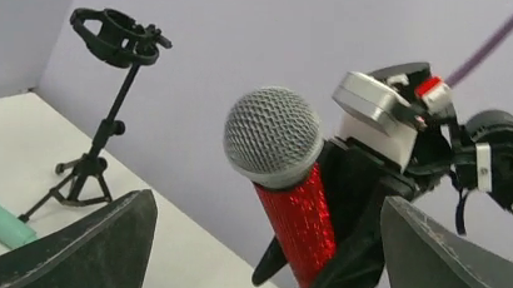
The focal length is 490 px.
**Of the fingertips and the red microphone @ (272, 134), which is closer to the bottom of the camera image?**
the fingertips

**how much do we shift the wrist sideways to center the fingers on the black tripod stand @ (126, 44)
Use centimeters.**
left: 16.3 cm

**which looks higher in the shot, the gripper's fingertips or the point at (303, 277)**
the gripper's fingertips

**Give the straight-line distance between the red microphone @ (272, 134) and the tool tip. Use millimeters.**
109 mm

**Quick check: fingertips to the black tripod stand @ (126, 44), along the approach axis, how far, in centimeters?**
32.8 cm

